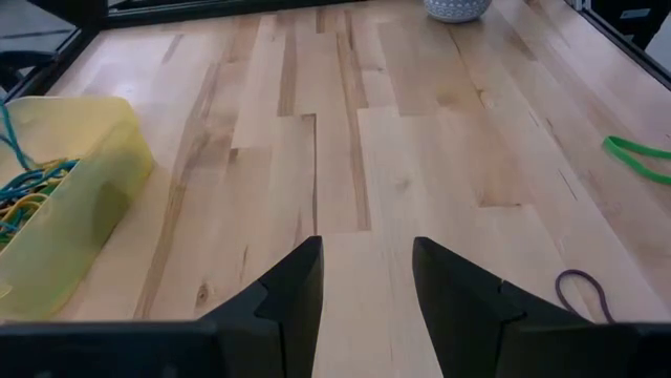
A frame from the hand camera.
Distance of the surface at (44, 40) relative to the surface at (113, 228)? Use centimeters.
Close to 41.3 cm.
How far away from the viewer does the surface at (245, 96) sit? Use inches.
Maybe 15.8 in.
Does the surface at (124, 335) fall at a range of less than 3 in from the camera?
Yes.
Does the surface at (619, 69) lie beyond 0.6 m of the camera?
No.
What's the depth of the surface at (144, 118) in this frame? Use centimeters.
I'd estimate 39.0 cm.
